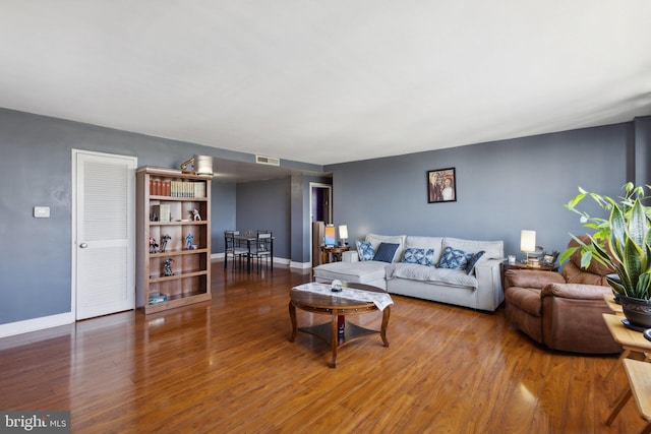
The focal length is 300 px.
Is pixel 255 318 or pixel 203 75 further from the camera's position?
pixel 255 318

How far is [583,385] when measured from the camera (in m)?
2.30

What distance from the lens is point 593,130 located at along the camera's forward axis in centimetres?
414

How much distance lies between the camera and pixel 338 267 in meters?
4.88

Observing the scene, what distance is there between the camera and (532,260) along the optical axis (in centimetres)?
409

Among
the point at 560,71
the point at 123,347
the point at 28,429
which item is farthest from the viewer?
the point at 123,347

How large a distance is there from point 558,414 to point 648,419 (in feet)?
4.01

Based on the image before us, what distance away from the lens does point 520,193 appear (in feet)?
15.4

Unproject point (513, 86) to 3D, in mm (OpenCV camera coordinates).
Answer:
(1745, -1211, 2834)

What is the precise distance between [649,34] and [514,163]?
9.37 ft

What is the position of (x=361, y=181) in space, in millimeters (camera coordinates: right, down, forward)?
(773, -762, 6520)

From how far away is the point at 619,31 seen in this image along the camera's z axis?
78.1 inches

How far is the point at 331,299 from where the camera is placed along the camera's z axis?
2.93 meters

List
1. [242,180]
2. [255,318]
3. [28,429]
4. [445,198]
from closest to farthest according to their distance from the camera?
[28,429]
[255,318]
[445,198]
[242,180]

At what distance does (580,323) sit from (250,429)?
9.58ft

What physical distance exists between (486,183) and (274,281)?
419cm

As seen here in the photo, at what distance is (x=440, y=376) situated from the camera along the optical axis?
244 centimetres

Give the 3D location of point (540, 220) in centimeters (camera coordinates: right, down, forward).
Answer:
(318, 5, 450)

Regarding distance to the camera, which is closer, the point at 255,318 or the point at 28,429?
the point at 28,429

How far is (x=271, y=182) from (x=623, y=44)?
23.5 ft

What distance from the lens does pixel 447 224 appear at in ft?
17.7

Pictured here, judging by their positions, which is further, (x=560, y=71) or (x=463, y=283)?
(x=463, y=283)

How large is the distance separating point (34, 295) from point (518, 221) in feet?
21.2
